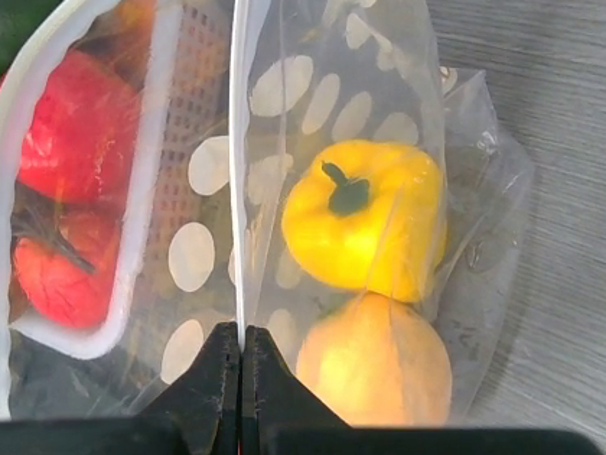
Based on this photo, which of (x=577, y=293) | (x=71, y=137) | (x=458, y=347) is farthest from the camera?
(x=458, y=347)

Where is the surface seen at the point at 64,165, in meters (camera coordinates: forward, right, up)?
(0.281, -0.122, 0.032)

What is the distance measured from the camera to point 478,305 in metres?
0.318

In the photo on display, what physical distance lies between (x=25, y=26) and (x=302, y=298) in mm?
209

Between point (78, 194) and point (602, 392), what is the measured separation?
0.286 meters

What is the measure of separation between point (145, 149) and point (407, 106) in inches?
5.53

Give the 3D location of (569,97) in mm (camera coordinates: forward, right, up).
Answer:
(303, 134, 65)

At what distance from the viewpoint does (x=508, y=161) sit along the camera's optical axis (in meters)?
0.315

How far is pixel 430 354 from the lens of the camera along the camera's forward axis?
273 mm

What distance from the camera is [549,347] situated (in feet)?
0.990

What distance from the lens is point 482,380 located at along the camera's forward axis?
31.6cm

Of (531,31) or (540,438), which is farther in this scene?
(531,31)

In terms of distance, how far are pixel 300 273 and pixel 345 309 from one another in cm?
2.7

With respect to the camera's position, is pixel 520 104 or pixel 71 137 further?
pixel 520 104

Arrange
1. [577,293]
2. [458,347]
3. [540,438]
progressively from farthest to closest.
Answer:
[458,347] → [577,293] → [540,438]

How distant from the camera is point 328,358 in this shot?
251 millimetres

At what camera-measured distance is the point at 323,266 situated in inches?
10.49

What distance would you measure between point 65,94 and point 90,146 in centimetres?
2.8

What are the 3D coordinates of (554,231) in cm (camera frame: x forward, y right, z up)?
(30.3, 12.9, -0.3)

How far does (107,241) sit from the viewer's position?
30.0 centimetres

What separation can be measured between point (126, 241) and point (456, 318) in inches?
7.43

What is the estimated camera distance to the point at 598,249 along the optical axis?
0.964 feet

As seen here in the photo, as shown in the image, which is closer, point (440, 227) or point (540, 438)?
point (540, 438)
